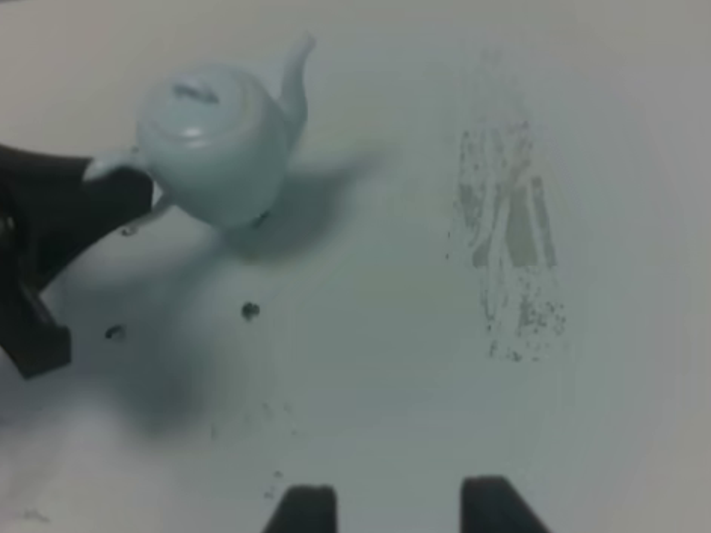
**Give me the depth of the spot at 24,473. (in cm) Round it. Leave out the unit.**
43

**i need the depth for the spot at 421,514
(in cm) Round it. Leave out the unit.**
38

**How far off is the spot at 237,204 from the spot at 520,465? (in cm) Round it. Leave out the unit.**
18

